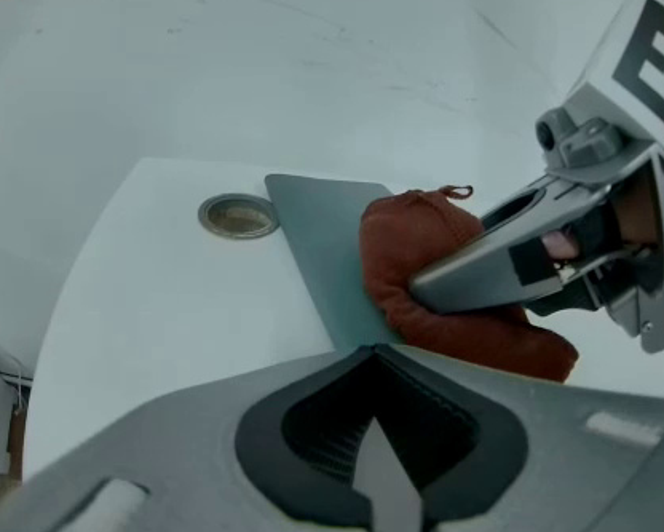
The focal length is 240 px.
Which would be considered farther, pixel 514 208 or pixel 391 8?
pixel 391 8

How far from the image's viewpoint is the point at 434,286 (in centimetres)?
11.3

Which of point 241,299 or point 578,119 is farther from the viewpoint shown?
point 241,299

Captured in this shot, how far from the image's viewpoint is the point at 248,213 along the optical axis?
203 mm

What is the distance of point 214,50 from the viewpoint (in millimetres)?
194

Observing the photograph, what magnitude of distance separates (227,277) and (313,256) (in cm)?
5.6

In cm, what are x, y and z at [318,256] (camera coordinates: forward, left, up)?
(16.7, 0.9, 0.6)

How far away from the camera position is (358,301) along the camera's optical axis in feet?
0.485

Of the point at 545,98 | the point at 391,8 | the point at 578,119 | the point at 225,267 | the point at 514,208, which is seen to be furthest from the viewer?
the point at 545,98

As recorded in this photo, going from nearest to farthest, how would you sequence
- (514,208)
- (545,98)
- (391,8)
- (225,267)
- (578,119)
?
(578,119) → (514,208) → (225,267) → (391,8) → (545,98)

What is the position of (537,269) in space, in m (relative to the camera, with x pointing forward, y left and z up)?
(0.076, -0.081, -0.004)

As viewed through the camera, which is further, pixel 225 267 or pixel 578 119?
pixel 225 267

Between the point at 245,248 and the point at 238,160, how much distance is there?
175 millimetres

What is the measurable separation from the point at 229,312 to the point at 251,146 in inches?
9.11

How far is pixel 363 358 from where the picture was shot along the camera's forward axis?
0.337ft

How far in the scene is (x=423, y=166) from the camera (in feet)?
1.226

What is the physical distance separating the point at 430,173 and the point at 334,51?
0.850ft

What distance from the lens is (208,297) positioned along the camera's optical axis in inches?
5.24

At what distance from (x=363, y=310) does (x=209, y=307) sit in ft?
0.280

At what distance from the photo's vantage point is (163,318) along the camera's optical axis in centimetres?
11.6

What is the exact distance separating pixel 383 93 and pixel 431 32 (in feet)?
0.387

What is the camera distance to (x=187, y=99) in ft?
0.726

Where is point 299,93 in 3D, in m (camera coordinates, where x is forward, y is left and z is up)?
(0.250, 0.048, 0.206)
